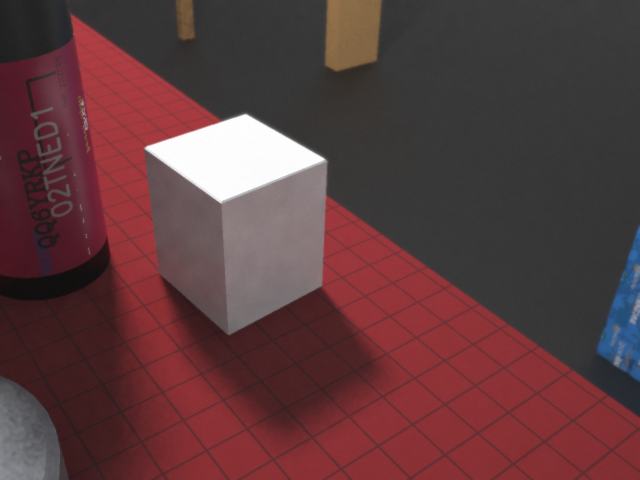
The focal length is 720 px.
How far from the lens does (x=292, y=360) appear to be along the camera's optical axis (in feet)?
1.130

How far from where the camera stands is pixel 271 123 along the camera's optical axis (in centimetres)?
268.5

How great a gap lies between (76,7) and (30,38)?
12.398ft

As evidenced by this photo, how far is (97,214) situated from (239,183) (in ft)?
0.319

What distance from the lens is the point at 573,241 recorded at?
2.106 m

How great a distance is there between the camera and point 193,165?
0.338 meters

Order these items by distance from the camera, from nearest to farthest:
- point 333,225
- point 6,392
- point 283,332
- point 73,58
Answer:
point 6,392
point 73,58
point 283,332
point 333,225

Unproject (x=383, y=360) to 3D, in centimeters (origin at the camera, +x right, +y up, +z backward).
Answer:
(3.1, -5.8, -34.6)

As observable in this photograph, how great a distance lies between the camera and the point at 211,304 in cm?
35.8

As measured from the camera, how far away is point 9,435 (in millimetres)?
259

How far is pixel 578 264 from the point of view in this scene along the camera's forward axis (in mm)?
2013

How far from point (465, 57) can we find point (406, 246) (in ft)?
5.180

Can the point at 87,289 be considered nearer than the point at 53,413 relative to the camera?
No

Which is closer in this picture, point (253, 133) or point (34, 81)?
point (34, 81)

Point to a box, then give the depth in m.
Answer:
(238, 219), 0.324 m

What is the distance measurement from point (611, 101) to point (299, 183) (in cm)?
292.7

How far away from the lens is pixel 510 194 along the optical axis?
2.315 metres

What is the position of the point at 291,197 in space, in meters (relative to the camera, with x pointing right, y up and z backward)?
(-0.014, 0.020, -0.341)
